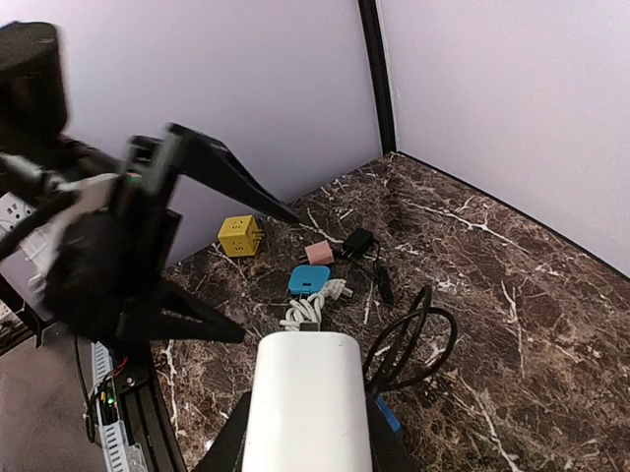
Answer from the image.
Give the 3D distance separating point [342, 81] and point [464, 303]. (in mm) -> 568
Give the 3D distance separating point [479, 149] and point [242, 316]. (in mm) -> 571
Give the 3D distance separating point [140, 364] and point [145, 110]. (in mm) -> 456
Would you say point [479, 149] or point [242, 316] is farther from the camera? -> point [479, 149]
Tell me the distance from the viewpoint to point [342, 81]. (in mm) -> 743
